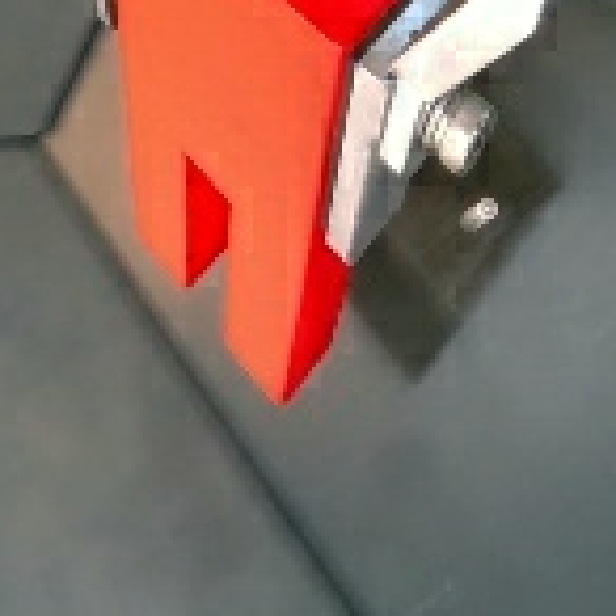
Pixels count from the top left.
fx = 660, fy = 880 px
The camera is separated from the spot at <474, 200> by 37 centimetres.
The segment joining the spot at <204, 525> and the spot at <474, 200> has a length of 22 centimetres.
The photo places the spot at <554, 31> at a depth of 36 centimetres.
The camera sees the spot at <204, 525> at a depth of 43 centimetres.
From where the picture was taken, the spot at <554, 120> is about 36 centimetres away.
The spot at <419, 542> appears at a camera distance of 42 centimetres.
